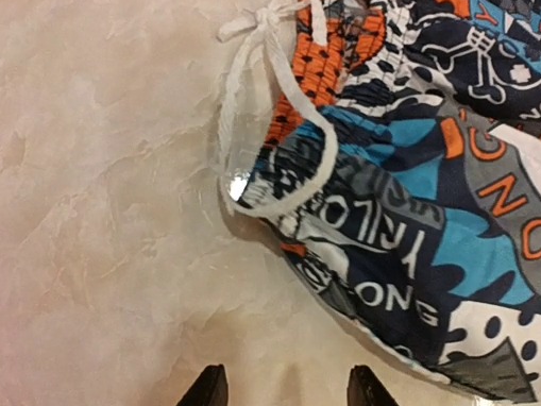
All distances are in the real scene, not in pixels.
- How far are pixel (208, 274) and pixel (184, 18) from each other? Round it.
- 6 inches
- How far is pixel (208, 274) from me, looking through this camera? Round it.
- 7 inches
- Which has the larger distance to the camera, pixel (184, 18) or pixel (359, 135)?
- Pixel (184, 18)
